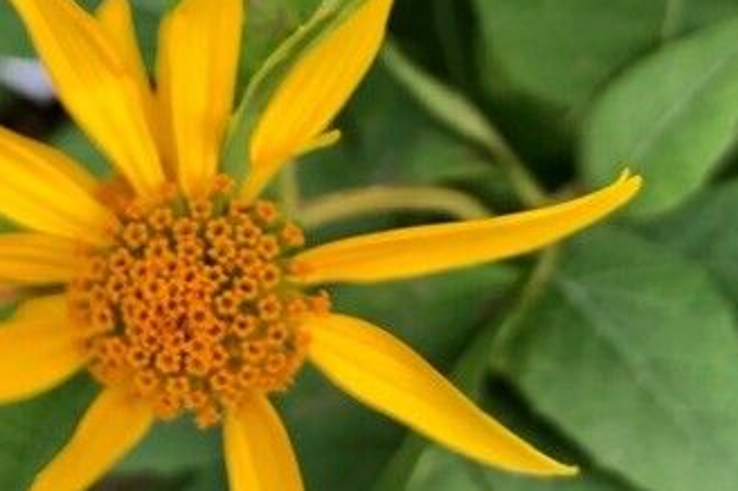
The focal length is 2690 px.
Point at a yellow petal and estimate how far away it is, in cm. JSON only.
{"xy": [457, 239], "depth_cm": 20.3}
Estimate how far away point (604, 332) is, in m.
0.226
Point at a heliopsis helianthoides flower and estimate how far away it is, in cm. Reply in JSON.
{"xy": [174, 257], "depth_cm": 20.9}
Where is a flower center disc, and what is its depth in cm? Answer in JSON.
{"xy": [194, 302], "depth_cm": 20.9}
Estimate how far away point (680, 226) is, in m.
0.237
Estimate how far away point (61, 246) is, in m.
0.211
